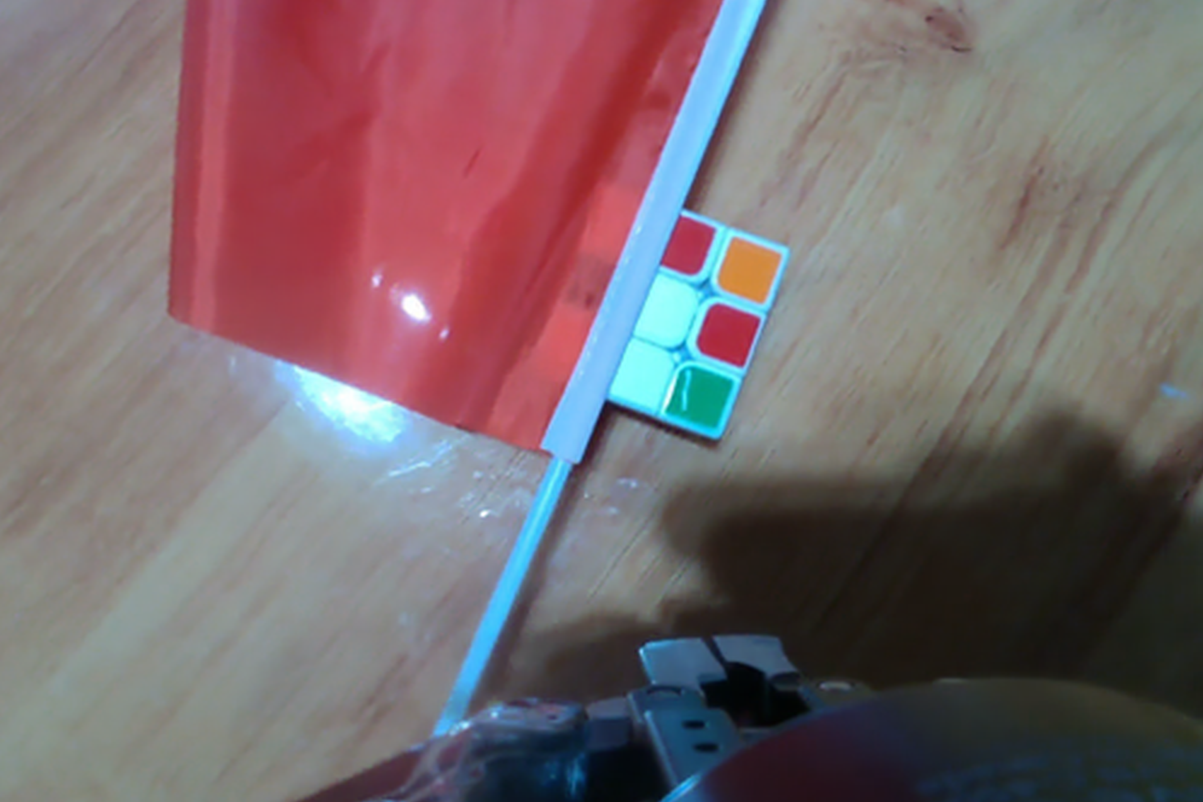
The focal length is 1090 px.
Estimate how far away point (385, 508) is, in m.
0.350
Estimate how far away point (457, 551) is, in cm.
35.0
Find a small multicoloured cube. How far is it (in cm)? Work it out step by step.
Location: (687, 358)
Edge pixels: (664, 419), (736, 229)
Size in pixels = sqrt((736 - 664)^2 + (419 - 229)^2) = 203 px
True size: about 5.4 cm
Depth = focal length * true size / size in pixels = 1090 * 5.4 / 203 = 29.0 cm
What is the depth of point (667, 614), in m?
0.351
